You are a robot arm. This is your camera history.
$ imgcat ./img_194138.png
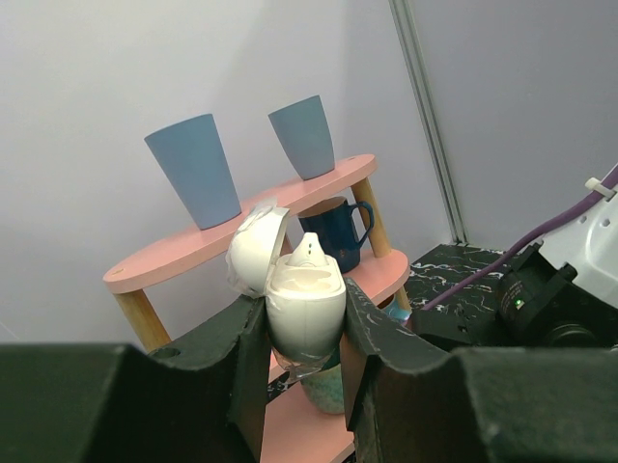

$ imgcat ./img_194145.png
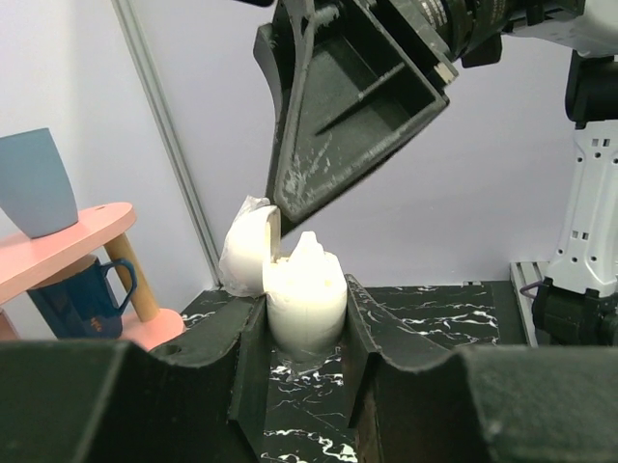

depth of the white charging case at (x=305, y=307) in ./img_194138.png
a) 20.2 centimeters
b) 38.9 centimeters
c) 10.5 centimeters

c) 10.5 centimeters

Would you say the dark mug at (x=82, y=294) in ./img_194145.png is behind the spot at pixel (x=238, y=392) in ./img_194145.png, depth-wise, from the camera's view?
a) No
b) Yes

b) Yes

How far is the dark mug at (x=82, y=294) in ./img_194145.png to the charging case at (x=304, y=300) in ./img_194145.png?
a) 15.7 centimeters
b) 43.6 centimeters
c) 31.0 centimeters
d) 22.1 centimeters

b) 43.6 centimeters

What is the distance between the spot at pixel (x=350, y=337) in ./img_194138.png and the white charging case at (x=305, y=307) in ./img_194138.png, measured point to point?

1.5 centimeters.

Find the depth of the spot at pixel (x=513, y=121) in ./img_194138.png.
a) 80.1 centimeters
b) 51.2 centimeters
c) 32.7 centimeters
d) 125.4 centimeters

a) 80.1 centimeters

